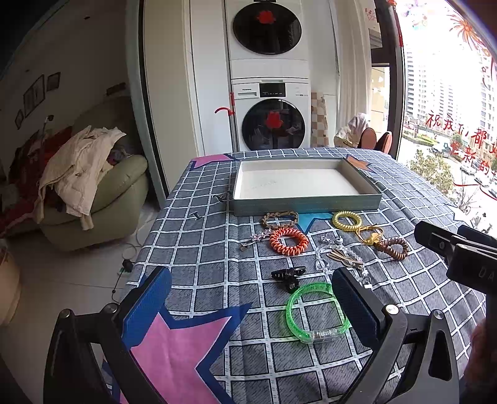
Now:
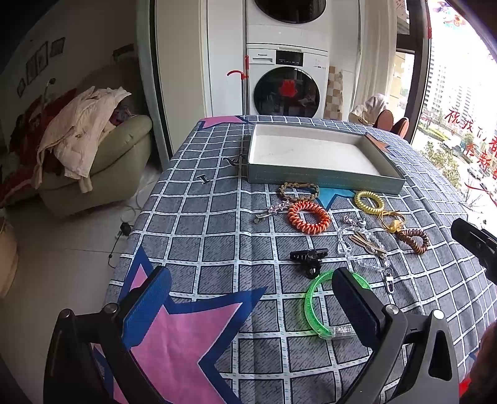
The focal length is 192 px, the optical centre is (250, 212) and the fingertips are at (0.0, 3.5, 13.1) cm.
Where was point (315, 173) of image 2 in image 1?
[294, 201]
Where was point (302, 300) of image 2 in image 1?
[283, 312]
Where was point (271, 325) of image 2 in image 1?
[257, 333]
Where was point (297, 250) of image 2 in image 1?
[278, 269]
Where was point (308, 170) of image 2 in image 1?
[288, 199]
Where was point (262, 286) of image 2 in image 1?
[248, 302]
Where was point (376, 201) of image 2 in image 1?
[354, 219]
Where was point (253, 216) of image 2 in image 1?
[239, 245]
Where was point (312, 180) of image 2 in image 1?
[291, 208]
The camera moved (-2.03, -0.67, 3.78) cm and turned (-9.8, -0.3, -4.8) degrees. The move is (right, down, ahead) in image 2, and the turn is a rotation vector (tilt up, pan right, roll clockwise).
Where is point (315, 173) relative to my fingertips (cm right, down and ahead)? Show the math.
Same point in image 1: (294, 201)
Lens distortion: too large to triangulate
Depth ≈ 27.5 cm
Right of the camera ≈ 9.7 cm
Down from the camera ≈ -6.0 cm
Offset = (right, down, depth) − fingertips = (9.7, -6.0, 27.5) − (0.0, 3.5, 13.1) = (9.7, -9.5, 14.4) cm
Between the fingers? no
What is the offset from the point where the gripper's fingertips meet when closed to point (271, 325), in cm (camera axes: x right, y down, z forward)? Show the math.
Same point in image 1: (257, 333)
Lens distortion: too large to triangulate
Depth ≈ 14.8 cm
Right of the camera ≈ 1.9 cm
Down from the camera ≈ 10.0 cm
Offset = (right, down, depth) − fingertips = (1.9, 10.0, 14.8) − (0.0, 3.5, 13.1) = (1.9, 6.5, 1.7) cm
Between the fingers? no
